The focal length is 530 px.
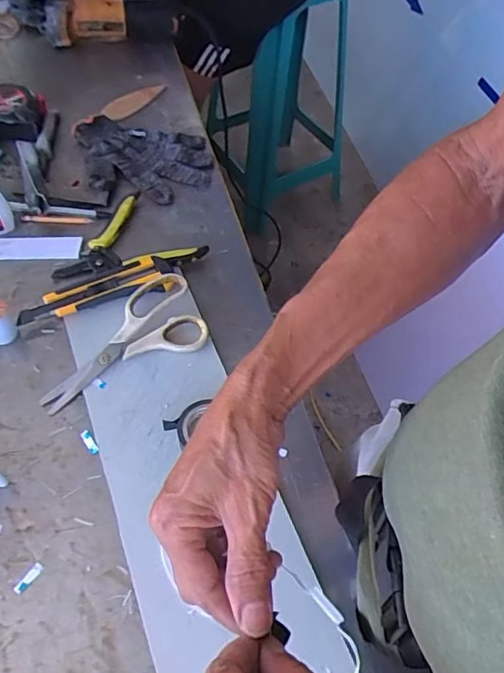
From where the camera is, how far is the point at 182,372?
0.542 metres

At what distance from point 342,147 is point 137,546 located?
159.1 centimetres

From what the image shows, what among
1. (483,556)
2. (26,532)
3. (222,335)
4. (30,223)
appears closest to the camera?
(483,556)

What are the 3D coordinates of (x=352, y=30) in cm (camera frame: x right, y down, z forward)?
(27.7, -84.7, 147.0)

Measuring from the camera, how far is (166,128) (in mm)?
760

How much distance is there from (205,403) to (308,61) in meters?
1.896

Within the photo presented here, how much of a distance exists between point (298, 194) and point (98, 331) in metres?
1.284

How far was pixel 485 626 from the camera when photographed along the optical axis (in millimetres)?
228

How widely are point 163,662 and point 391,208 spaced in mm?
369

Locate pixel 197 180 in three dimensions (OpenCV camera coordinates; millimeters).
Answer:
(-72, -208, 707)

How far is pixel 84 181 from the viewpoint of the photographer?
2.228 feet

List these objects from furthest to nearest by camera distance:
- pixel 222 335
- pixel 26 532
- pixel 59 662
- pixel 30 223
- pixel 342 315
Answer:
pixel 30 223, pixel 222 335, pixel 26 532, pixel 59 662, pixel 342 315

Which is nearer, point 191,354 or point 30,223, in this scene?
point 191,354

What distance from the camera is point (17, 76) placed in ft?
2.797

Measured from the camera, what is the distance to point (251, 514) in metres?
0.289

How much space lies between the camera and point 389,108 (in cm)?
180.8

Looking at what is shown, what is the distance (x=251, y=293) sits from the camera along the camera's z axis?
0.609 metres

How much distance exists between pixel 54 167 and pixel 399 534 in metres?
0.624

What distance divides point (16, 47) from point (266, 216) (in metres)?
0.836

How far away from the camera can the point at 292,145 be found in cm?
187.4

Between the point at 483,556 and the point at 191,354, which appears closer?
the point at 483,556

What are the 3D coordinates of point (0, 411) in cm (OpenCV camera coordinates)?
(-24.0, 7.2, 50.9)

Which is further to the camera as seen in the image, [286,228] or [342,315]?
[286,228]
